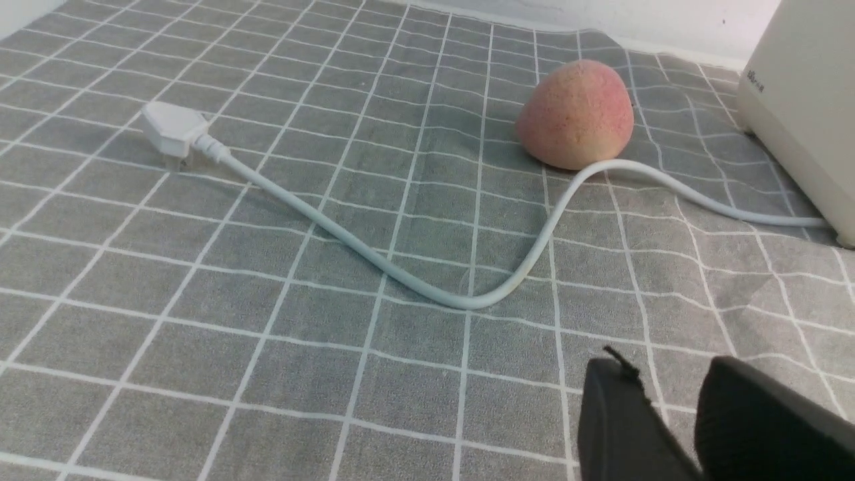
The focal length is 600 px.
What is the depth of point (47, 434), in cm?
20.7
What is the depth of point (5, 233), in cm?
27.4
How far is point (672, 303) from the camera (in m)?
0.349
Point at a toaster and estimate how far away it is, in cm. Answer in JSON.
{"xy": [801, 101], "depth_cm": 46.2}
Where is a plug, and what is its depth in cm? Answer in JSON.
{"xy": [169, 127], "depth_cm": 34.0}
